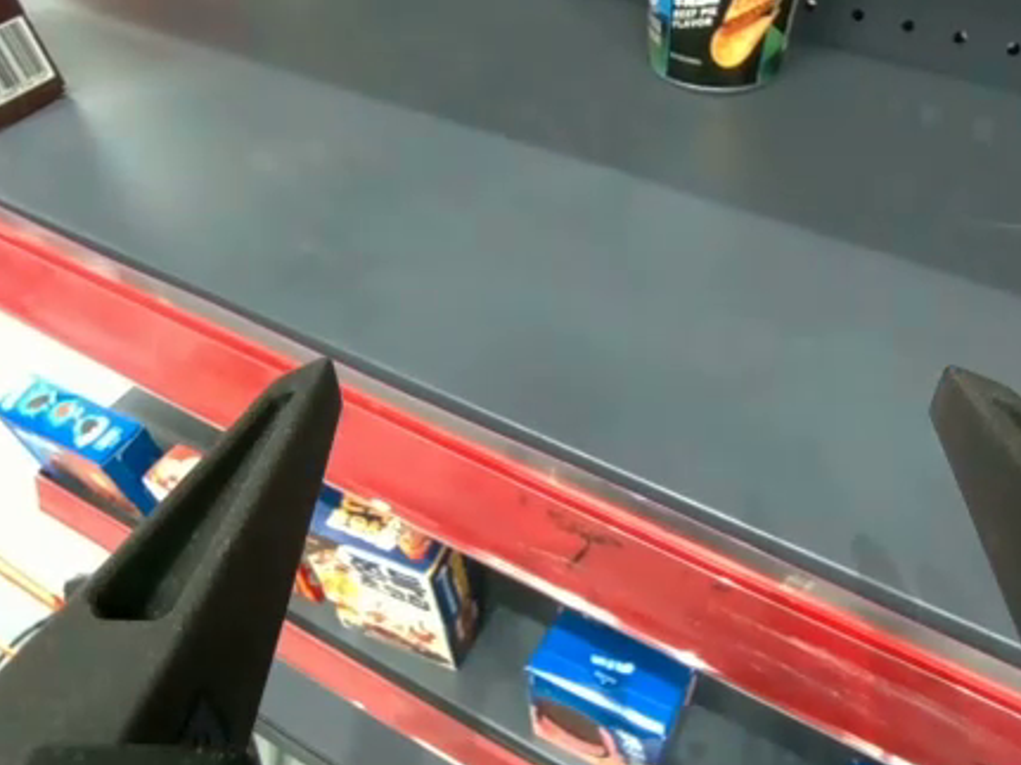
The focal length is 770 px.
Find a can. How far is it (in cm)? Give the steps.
Position in the image: (718, 24)
Edges: (650, 37), (787, 37)
Size in pixels = 787 − 650 = 137 px
Real size ≈ 7.0 cm
Distance = focal length × real size / size in pixels = 770 × 7.0 / 137 = 39.3 cm
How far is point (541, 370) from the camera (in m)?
0.29
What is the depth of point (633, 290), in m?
0.31
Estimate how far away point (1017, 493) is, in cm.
9.9
